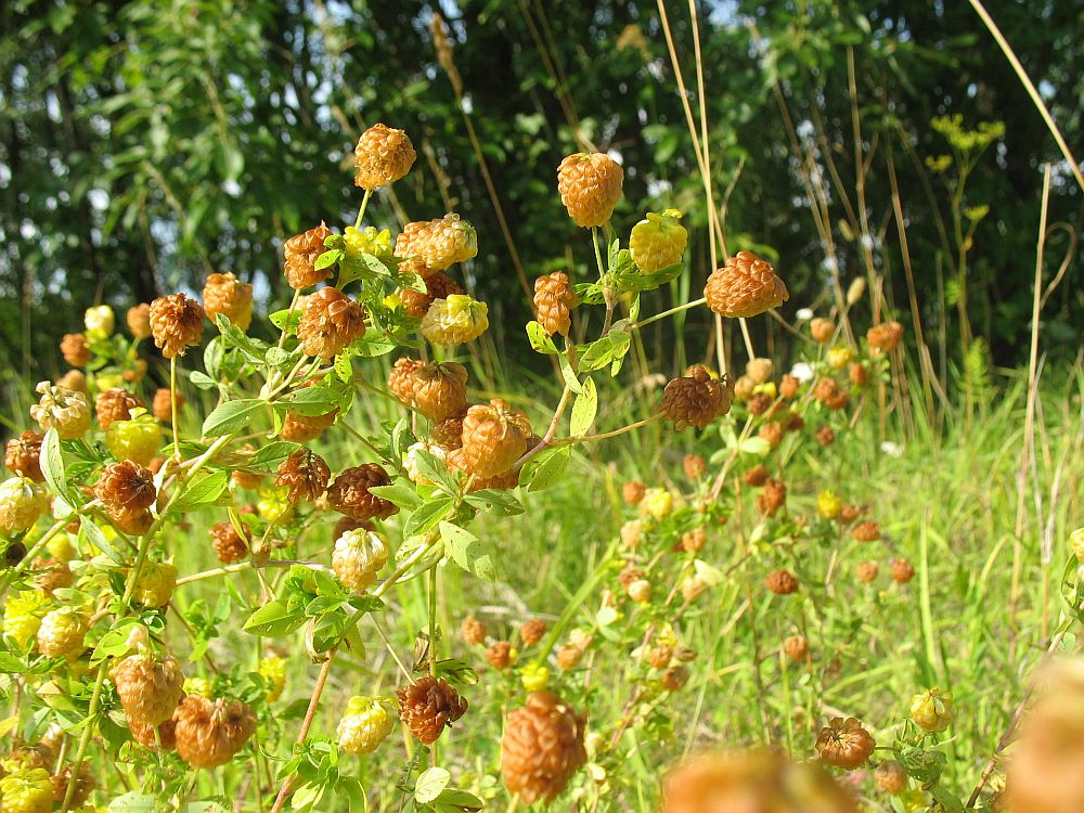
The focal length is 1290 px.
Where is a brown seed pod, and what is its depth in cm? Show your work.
Location: (745, 287)
Opposite edges: (704, 292), (785, 285)
Size in the image = √((785 − 704)² + (292 − 285)²) = 81 px
True size ≈ 1.5 cm
Distance = focal length × true size ÷ size in the image = 1290 × 1.5 ÷ 81 = 23.9 cm
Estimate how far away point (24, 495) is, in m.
0.245
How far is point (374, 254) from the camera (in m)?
0.249
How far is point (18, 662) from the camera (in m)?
0.254
